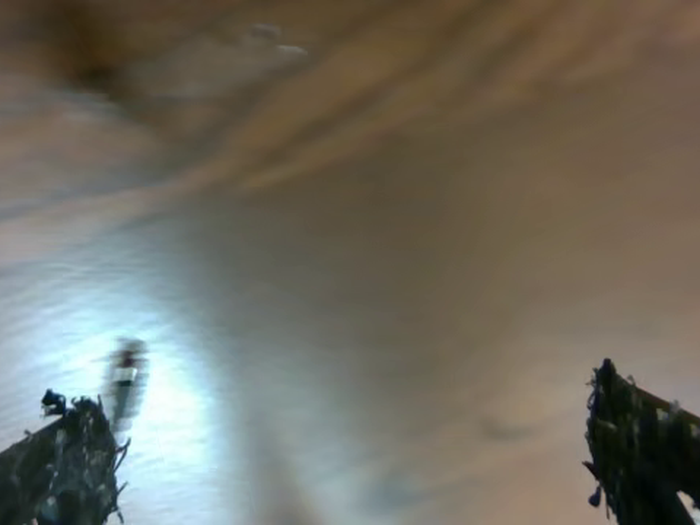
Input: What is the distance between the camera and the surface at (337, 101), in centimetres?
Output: approximately 18.4 cm
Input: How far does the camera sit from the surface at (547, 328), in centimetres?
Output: approximately 28.2 cm
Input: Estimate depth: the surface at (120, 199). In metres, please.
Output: approximately 0.165 m
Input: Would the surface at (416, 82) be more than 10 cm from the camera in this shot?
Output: yes
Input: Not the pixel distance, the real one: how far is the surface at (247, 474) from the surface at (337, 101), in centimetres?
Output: approximately 17.9 cm
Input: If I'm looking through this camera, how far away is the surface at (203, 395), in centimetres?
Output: approximately 20.5 cm
